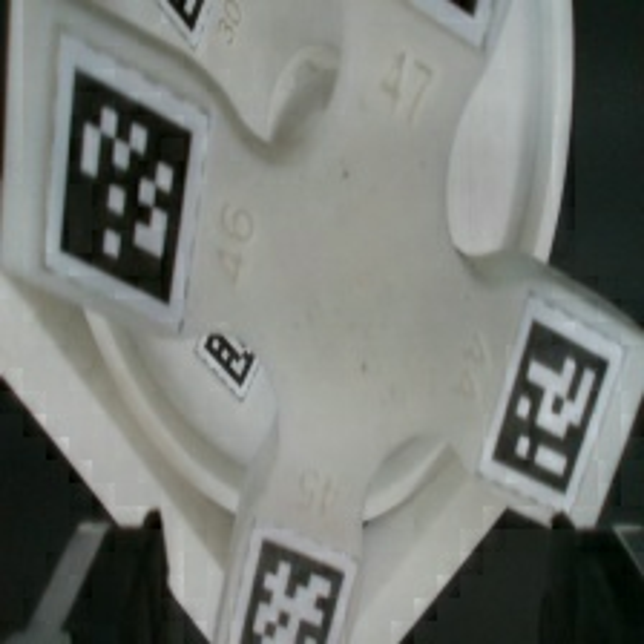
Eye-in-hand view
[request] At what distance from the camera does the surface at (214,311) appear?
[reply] About 3.4 in
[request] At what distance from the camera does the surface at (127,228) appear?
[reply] About 3.3 in
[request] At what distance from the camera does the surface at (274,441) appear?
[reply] About 3.8 in
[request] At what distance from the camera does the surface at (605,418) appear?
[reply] About 4.0 in
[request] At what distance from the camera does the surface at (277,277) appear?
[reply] About 3.4 in
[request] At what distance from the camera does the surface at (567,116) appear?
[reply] About 7.1 in
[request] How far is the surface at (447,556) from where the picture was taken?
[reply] About 8.2 in
